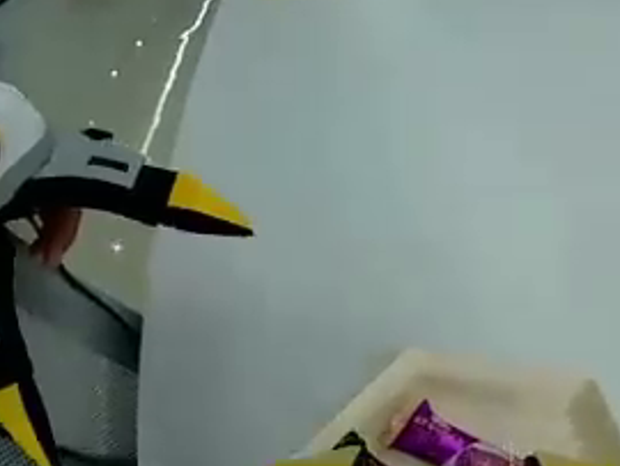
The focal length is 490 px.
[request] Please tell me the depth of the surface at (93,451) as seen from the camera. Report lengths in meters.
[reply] From the lens, the surface at (93,451) is about 0.310 m away.
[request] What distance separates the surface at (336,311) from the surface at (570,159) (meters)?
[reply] The direct distance between the surface at (336,311) and the surface at (570,159) works out to 0.261 m.
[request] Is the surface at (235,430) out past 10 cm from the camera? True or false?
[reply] true
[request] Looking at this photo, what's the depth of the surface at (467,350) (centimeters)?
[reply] The estimated depth of the surface at (467,350) from the camera is 30.6 cm.
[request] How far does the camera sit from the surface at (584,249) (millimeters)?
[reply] From where the picture was taken, the surface at (584,249) is about 336 mm away.
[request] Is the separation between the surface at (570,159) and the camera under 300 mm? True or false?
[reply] false
